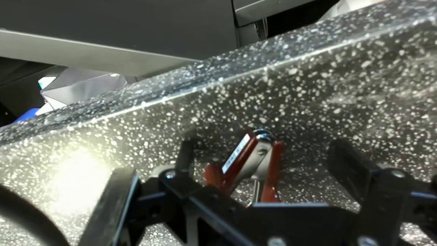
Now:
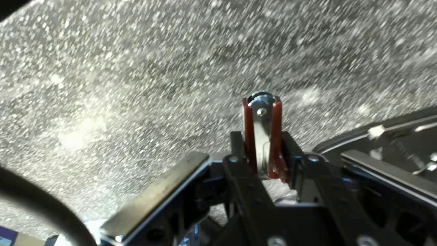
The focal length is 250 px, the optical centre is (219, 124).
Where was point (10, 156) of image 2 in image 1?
out of view
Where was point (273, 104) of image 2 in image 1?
moved
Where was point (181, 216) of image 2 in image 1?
on the gripper
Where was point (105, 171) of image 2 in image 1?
out of view
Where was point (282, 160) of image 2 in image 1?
on the gripper
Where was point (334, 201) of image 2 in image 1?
on the gripper
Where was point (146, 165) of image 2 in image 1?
out of view
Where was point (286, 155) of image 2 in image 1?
on the gripper
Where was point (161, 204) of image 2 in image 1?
on the gripper
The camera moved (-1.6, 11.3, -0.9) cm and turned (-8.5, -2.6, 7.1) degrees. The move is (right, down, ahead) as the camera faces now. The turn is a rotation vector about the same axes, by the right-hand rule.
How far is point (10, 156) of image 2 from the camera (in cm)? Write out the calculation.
In image 1: out of view, so can't triangulate
Depth by eye ≈ 33.7 cm
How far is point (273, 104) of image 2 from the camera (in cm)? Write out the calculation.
In image 1: it moved, so can't triangulate
Depth by eye ≈ 14.6 cm
